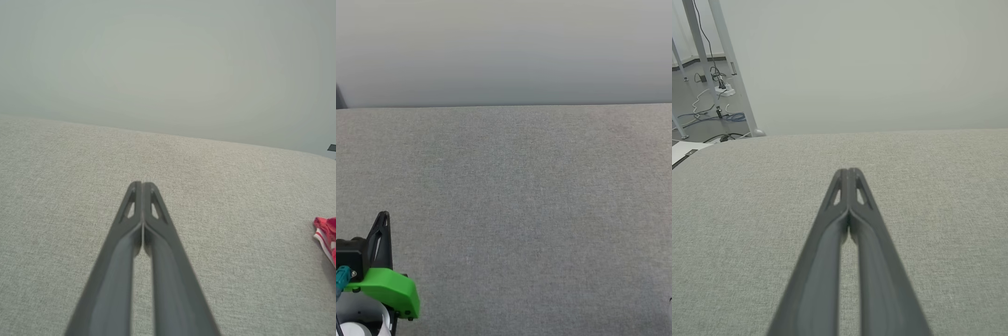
**Question:** Guess how far point (188, 180) is from the lens. Answer in inches. Just the number.
**Answer:** 13.5

**Question:** Looking at this photo, what's the depth of point (266, 199) (inches)? Just the number.
**Answer:** 13.4

**Question:** Which sits closer to the camera, point (152, 23) or point (276, 128), in this frame?
**Answer:** point (152, 23)

**Question:** Would you say point (96, 32) is behind point (230, 115), depth-wise, from the camera's view?
**Answer:** No

**Question:** What's the distance to point (5, 112) from the camera position (inches)? Just the number.
**Answer:** 27.7

**Question:** What's the length of the vector from point (5, 112) to point (266, 199) (inches)? Just the number.
**Answer:** 31.8

